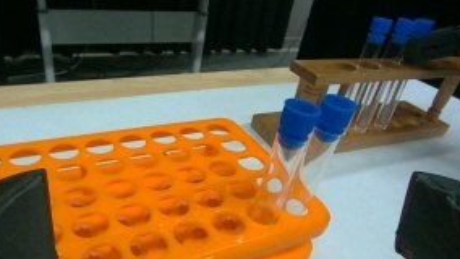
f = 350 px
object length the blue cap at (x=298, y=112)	0.023 m
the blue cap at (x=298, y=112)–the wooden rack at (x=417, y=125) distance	0.338 m
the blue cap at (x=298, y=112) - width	0.014 m
